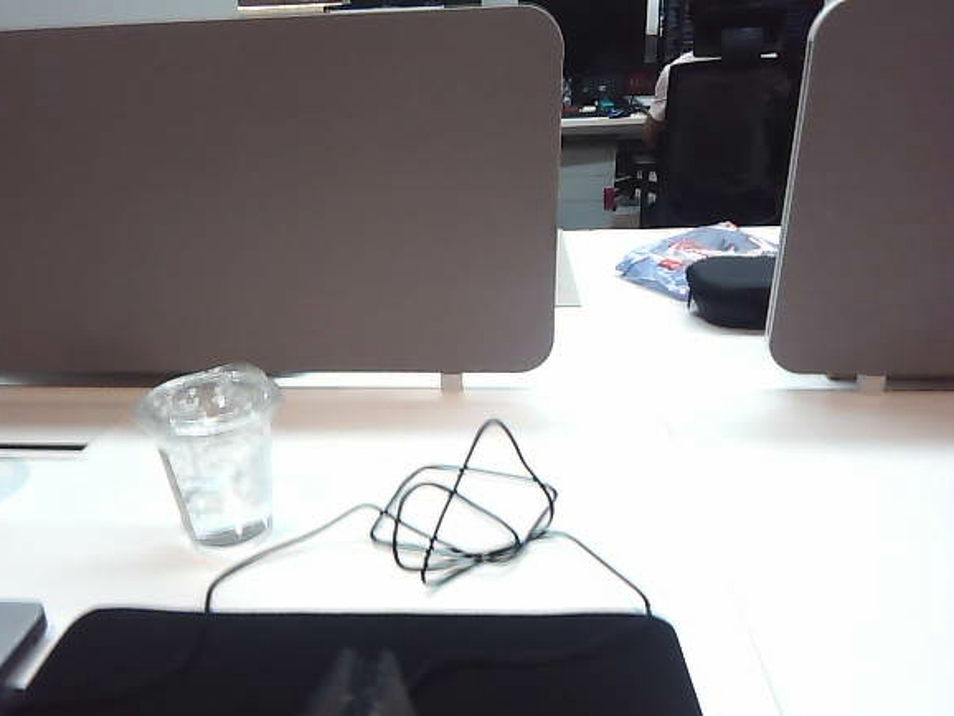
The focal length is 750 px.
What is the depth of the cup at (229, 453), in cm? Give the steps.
True span ~ 12.3 cm
Edges: (193, 373), (265, 531)
Span in pixels = sqrt((265 - 193)**2 + (531 - 373)**2) = 174 px
Distance from the camera = focal length * true span / span in pixels = 750 * 12.3 / 174 = 53.0 cm
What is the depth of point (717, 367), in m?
0.793
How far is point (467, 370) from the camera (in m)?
0.741
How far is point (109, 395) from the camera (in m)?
0.791
